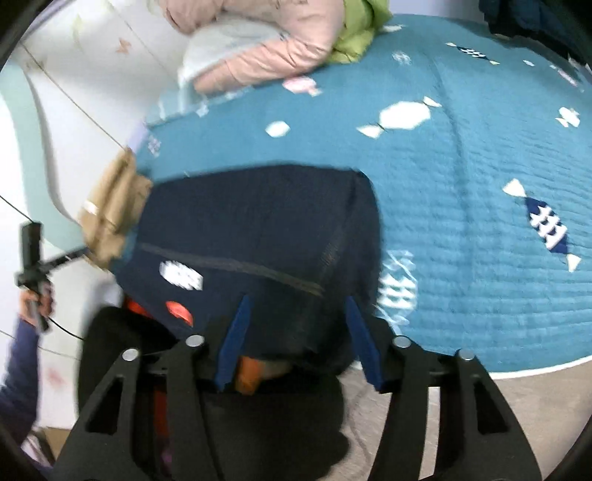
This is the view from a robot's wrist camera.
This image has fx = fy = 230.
(1) Between the teal quilt at (462,184) and point (380,138), what's closest to the camera? Answer in a sentence.
Solution: Of the two, the teal quilt at (462,184) and point (380,138), the one nearest the camera is the teal quilt at (462,184).
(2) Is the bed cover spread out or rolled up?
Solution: The bed cover is spread out over the bed.
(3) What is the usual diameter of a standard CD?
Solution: A standard CD is 12 centimetres across.
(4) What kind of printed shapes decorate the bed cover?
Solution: Fish shapes, mostly white and navy
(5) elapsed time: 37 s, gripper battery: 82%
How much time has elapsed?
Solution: The elapsed time is 37 seconds.
(6) From the camera, how far is point (452,121)? Answer in a sentence.
Solution: Relative to the camera, point (452,121) sits at a depth of 26.7 centimetres.
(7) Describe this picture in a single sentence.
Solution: A two-fingered gripper is at a dark navy piece of fabric on the edge of a bed with a blue-teal quilted cover, while a person's hand holds another device at the left.
(8) What's the depth of point (271,204) in this frame? Answer in a sentence.
Solution: As far as I can tell, point (271,204) is 26.3 centimetres from the camera.
(9) Where along the depth axis is point (168,201), counting from the camera? Answer in a sentence.
Solution: The depth of point (168,201) is 34.8 centimetres.
